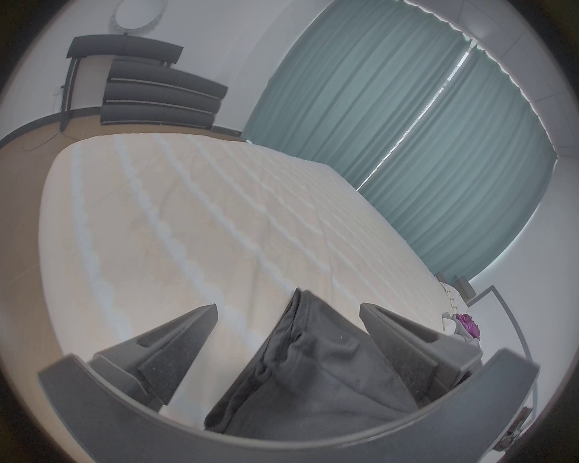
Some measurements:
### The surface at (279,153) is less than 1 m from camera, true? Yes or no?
Yes

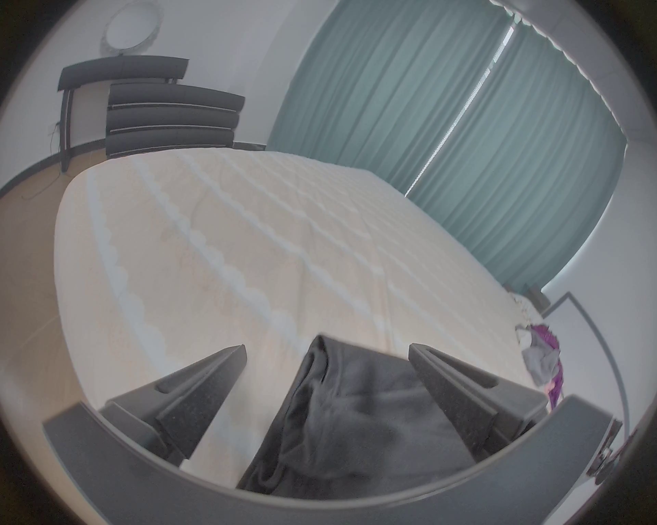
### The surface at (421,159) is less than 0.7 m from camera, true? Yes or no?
No

